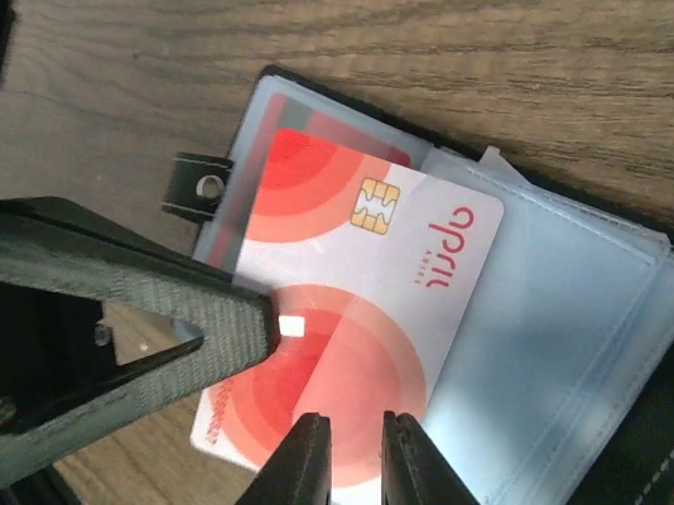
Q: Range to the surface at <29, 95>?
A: 0.311 metres
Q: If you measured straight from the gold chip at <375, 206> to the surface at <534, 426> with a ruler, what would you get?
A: 0.059 metres
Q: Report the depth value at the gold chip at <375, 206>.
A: 0.111 metres
